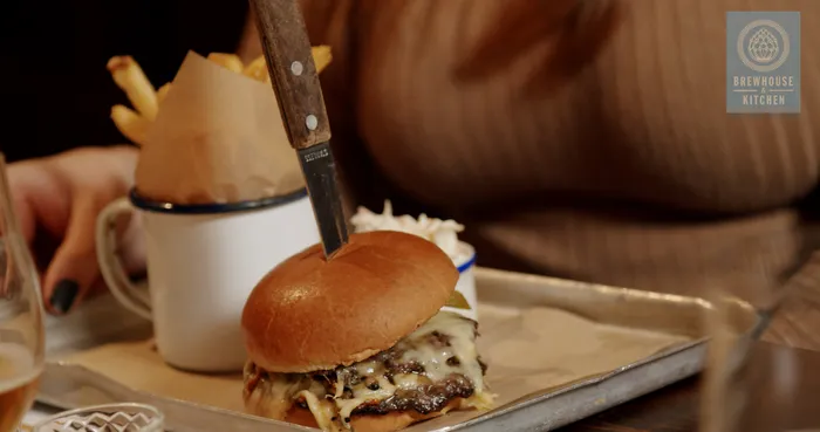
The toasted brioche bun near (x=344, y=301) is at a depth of 61.8 cm.
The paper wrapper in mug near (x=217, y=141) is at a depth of 69.3 cm.
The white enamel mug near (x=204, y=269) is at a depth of 69.9 cm.
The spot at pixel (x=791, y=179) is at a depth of 83.2 cm.
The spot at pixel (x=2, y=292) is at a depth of 50.7 cm.
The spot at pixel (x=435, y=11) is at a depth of 94.5 cm.
